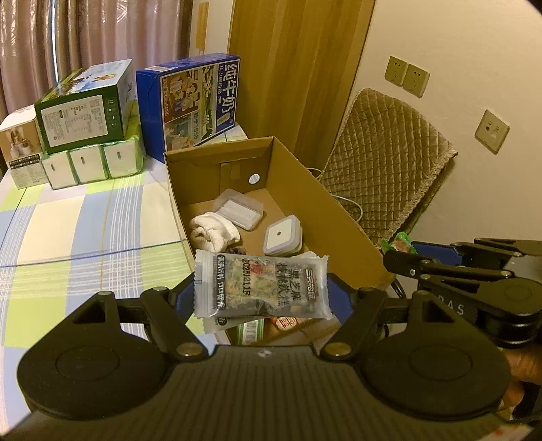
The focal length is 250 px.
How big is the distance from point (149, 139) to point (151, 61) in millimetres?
1035

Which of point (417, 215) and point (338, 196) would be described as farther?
point (338, 196)

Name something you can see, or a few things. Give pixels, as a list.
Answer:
- clear grey snack packet [261, 288]

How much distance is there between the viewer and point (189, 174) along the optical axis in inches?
17.59

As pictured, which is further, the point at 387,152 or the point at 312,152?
the point at 312,152

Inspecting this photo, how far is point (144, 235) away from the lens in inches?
16.97

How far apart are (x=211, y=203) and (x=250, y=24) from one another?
21.12 inches

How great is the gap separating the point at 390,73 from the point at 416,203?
45.5 cm

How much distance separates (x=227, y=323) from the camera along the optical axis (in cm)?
12.8

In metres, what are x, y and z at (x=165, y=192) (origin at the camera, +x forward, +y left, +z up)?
(0.517, 0.214, 0.049)

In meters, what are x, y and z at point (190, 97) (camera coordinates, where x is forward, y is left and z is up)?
(0.537, 0.176, 0.280)

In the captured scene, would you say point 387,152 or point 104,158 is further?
point 387,152

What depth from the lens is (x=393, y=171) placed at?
715 millimetres

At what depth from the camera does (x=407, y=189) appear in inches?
26.48

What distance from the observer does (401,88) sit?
673 millimetres

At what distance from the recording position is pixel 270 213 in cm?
51.6

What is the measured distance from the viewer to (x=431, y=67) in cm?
54.0

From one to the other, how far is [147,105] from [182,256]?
35.0 cm
